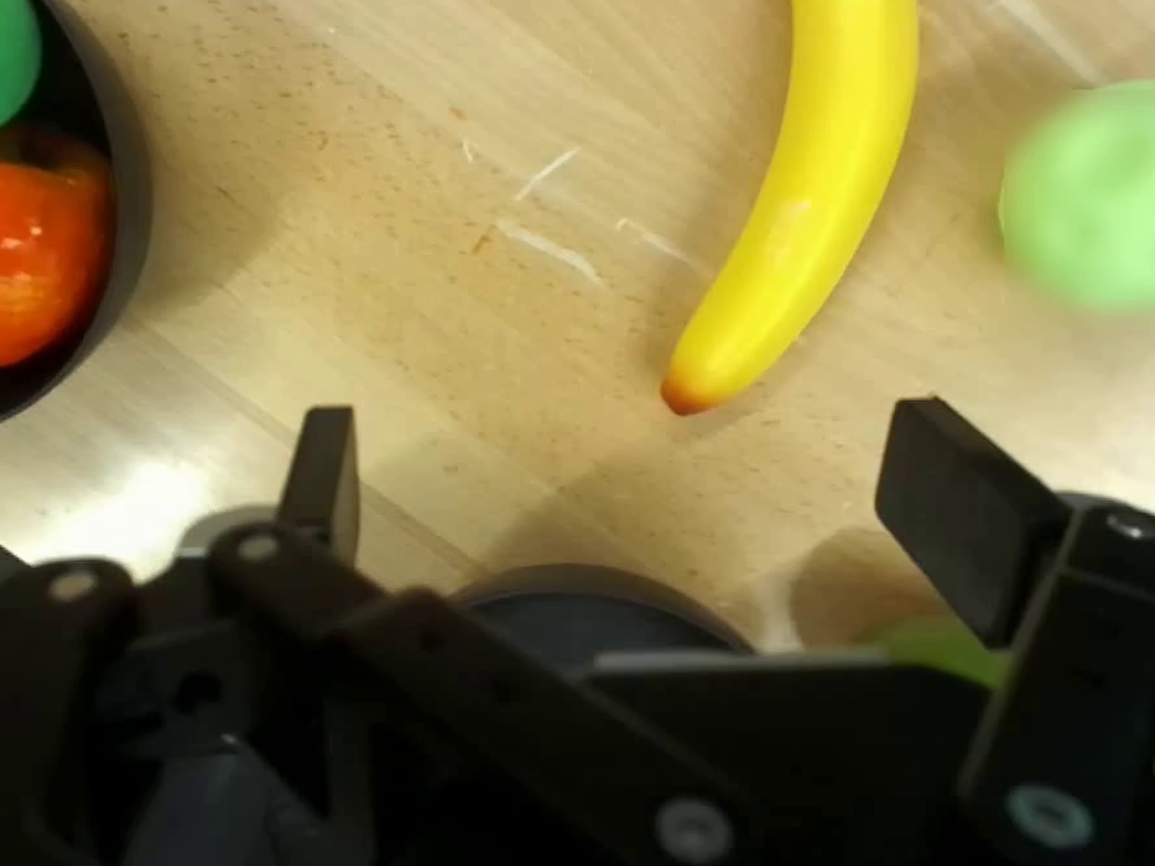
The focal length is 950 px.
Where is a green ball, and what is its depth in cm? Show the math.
Location: (1134, 198)
Edge pixels: (1116, 84), (1153, 307)
Size in the image = sqrt((1153 - 1116)^2 + (307 - 84)^2) = 226 px
Real size ≈ 6.6 cm
Distance = focal length * real size / size in the image = 950 * 6.6 / 226 = 27.7 cm
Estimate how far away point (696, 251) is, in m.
0.34
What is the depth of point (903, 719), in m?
0.09
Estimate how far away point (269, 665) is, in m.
0.11
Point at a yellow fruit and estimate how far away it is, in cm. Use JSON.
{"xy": [775, 243], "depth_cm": 30.3}
